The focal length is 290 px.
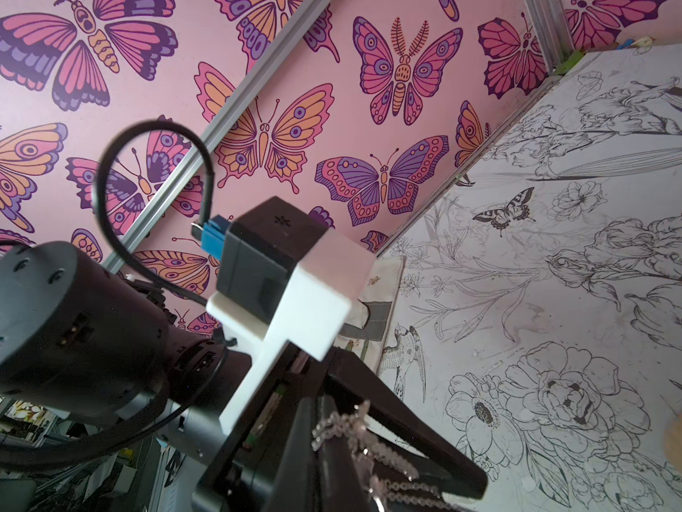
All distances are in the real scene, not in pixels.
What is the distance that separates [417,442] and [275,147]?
52.6 cm

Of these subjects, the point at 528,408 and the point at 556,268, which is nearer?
the point at 528,408

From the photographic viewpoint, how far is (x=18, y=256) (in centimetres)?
11.3

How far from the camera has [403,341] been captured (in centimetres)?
47.7

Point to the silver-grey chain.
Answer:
(349,428)

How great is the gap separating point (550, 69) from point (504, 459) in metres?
0.70

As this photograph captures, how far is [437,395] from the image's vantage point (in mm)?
398

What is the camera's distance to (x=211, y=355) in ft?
0.51

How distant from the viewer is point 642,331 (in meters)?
0.31

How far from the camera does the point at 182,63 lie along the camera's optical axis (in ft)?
1.47

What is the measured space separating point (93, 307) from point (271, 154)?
48.9 cm

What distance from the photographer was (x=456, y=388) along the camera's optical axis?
1.266 ft

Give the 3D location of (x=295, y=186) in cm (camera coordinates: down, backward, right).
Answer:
(-13.5, -59.1, -9.7)

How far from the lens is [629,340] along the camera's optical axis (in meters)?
0.31

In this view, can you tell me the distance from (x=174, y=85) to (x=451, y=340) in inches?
22.78

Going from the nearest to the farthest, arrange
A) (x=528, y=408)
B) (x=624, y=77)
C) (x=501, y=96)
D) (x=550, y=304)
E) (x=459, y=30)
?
(x=528, y=408), (x=550, y=304), (x=624, y=77), (x=459, y=30), (x=501, y=96)

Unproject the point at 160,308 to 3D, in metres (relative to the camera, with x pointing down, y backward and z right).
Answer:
(0.027, -0.153, -0.101)

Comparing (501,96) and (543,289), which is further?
(501,96)
